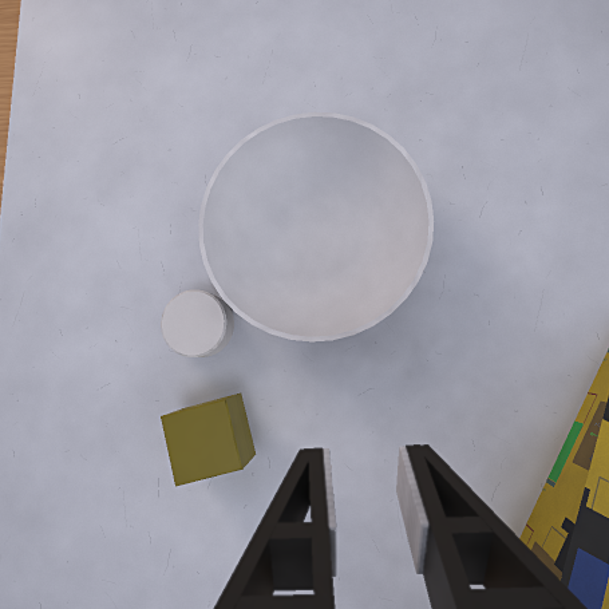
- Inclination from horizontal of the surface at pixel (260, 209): 30 deg
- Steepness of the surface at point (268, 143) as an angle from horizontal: 58 deg
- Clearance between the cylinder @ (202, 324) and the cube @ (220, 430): 0.029 meters
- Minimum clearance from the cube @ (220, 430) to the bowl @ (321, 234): 0.046 meters
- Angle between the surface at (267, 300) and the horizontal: 44 deg
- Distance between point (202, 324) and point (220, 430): 0.068 meters
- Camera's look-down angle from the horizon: 82 deg
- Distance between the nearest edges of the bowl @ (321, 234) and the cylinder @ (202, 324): 0.011 meters
